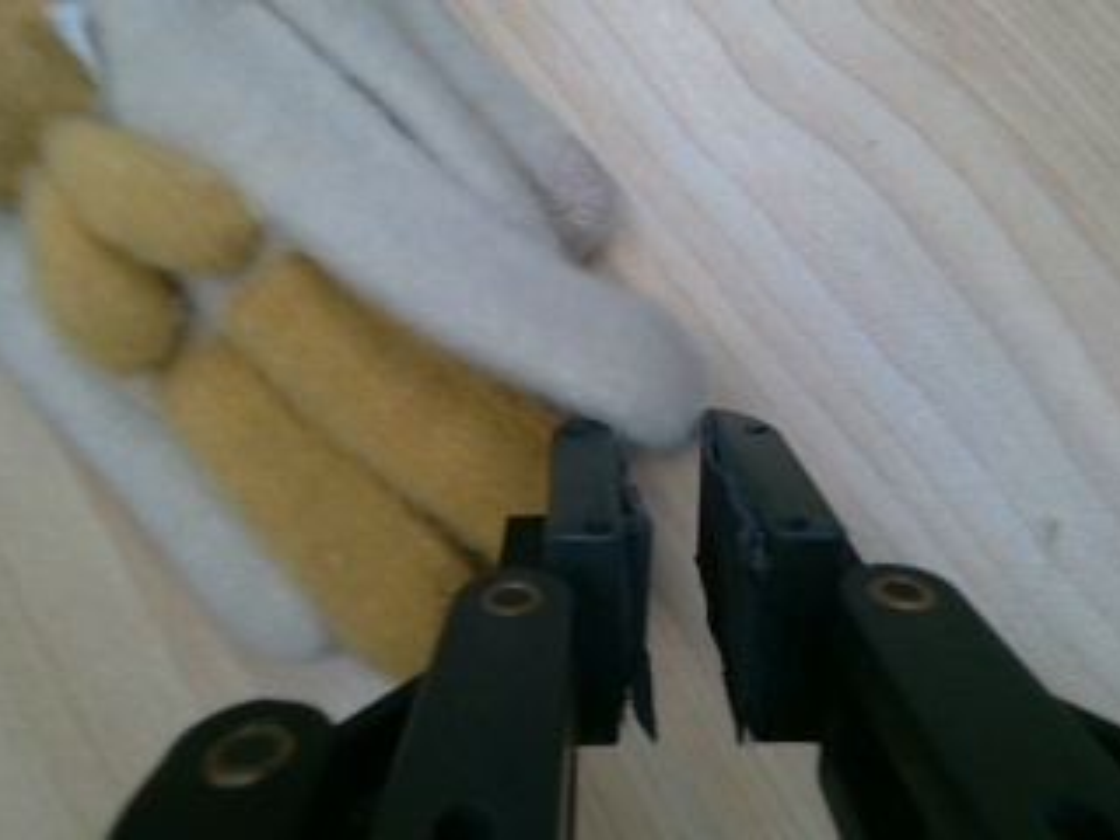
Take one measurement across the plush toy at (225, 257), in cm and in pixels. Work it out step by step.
Real span ~ 9.9 cm
Edge pixels: (49, 409), (471, 47)
Apparent span = sqrt((471 - 49)**2 + (409 - 47)**2) = 556 px
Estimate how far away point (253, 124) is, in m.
0.11
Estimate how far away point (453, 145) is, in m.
0.11
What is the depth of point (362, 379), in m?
0.12
